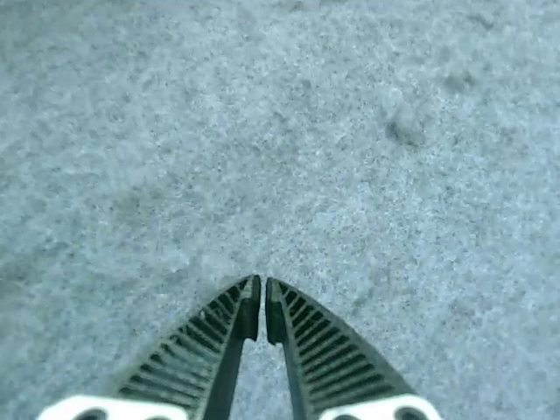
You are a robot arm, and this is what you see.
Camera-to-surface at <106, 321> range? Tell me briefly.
Around 157 millimeters.

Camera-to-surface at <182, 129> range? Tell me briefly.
Around 196 millimeters.

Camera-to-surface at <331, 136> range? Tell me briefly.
Around 198 millimeters.

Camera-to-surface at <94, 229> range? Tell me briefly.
Around 172 millimeters.

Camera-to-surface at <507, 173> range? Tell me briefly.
Around 193 millimeters.

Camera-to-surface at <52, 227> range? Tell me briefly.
Around 172 millimeters.

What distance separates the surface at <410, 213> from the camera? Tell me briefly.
183 millimeters from the camera.

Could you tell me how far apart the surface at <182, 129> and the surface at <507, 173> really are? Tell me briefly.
I get 161 millimeters.

